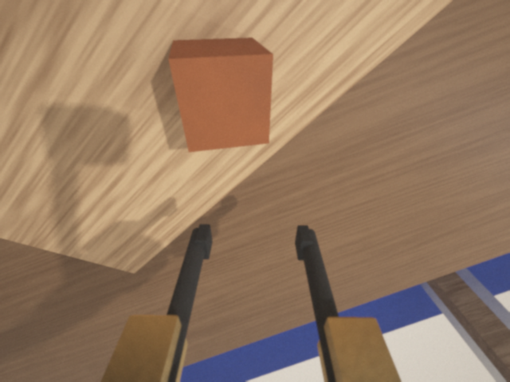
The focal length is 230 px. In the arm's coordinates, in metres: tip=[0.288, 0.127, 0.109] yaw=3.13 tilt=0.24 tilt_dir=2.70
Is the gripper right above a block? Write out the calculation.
Block: at (222, 91)
Where the gripper would land: (232, 156)
Error right in the picture ≈ -0.009 m
Error up in the picture ≈ 0.074 m
Picture right, in the arm's axes = (cos(yaw), sin(yaw)) = (cos(3.13), sin(3.13)) = (-1.000, 0.012)
Picture up, in the arm's axes = (-sin(yaw), cos(yaw)) = (-0.012, -1.000)
Move = error right × picture right + error up × picture up = -0.009 × (-1.000, 0.012) + 0.074 × (-0.012, -1.000) = (0.008, -0.074) m
Goal = tip + move = (0.288, 0.127) + (0.008, -0.074) = (0.296, 0.053) m
Length of the move = √(0.008² + (-0.074)²) = 0.074 m
Lined up (within 0.02 m)? 0.074 ≥ 0.02, so no
